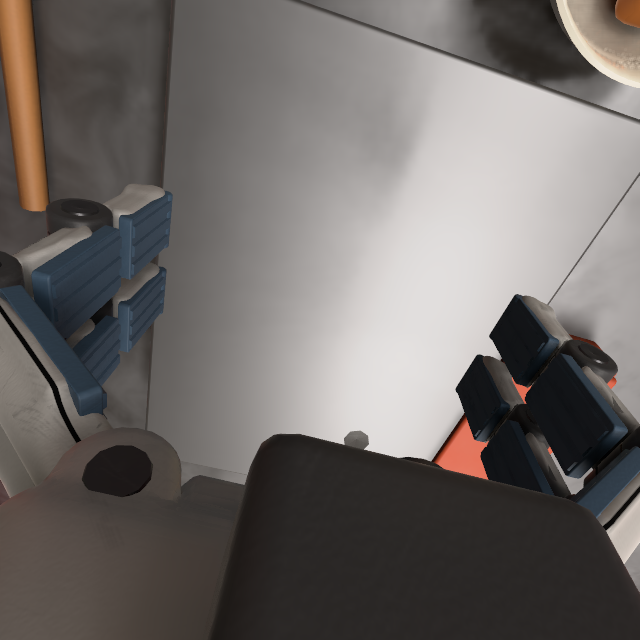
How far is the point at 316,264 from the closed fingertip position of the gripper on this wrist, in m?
0.115

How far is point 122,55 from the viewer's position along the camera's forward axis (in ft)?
0.806

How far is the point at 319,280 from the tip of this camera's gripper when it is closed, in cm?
12.0

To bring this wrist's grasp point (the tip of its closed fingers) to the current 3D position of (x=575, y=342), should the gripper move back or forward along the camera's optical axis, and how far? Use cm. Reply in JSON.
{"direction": "back", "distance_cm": 2.9}

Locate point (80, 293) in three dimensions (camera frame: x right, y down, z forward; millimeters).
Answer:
(-54, -6, 91)

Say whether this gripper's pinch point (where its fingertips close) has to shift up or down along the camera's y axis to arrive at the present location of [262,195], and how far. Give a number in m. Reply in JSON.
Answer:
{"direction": "up", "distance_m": 0.066}

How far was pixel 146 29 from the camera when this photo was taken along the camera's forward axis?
0.238 m

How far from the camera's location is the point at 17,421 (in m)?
0.059

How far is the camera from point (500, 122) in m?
0.212

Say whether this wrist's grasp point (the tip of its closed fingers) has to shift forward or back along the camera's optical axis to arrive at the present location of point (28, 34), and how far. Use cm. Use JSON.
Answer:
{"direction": "forward", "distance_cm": 8.4}

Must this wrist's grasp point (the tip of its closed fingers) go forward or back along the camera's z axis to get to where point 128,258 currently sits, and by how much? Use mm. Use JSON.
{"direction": "back", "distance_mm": 36}

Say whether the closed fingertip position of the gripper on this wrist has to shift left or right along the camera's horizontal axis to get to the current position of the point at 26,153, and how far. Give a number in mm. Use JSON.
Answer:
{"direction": "left", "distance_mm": 196}

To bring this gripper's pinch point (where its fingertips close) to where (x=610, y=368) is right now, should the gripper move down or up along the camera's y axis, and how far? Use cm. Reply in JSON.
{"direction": "down", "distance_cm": 2.0}

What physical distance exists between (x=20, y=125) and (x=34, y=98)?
19 millimetres

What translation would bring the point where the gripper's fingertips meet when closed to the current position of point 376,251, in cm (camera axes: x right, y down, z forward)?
(3.1, -3.6, 10.5)

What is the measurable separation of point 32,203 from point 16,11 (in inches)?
4.40

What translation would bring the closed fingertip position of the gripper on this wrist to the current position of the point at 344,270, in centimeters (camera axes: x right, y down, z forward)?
(1.2, -2.5, 11.3)

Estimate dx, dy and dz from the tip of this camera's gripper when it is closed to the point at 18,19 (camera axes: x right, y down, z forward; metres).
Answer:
(-0.173, -0.161, 0.077)

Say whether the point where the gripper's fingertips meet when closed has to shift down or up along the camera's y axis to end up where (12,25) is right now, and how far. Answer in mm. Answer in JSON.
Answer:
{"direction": "up", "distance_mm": 158}
